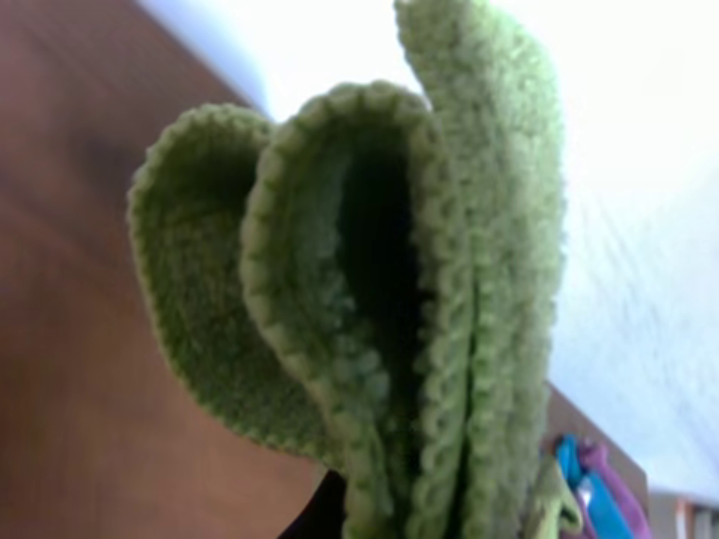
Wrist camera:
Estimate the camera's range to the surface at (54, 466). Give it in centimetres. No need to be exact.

22 cm

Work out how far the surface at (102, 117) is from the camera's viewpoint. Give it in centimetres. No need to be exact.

26 cm

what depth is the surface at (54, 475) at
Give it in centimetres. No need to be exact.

22 cm

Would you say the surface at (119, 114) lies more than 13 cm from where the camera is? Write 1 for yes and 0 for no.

1

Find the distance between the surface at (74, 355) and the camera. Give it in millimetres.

234 mm

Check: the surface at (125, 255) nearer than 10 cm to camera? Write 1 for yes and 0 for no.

0

